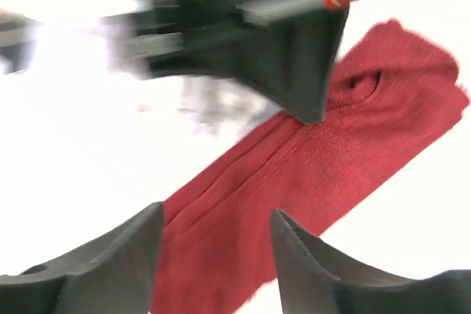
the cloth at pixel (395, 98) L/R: Right.
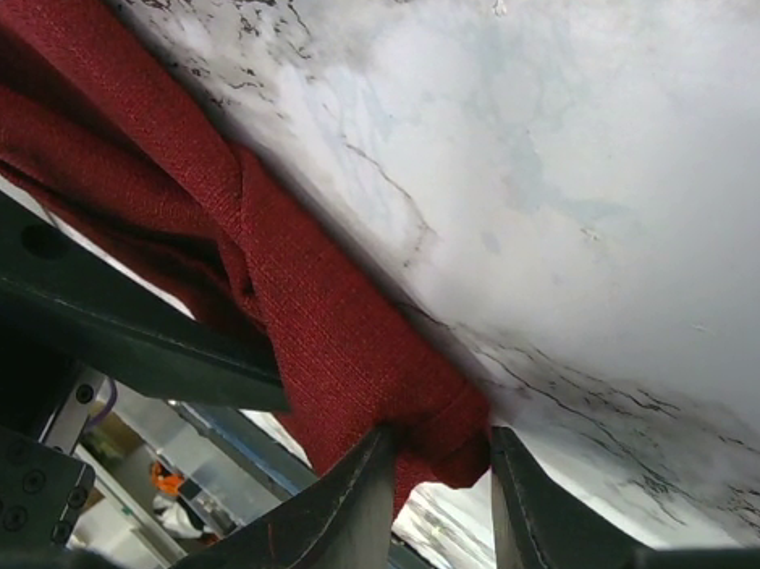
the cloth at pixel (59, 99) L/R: Left.
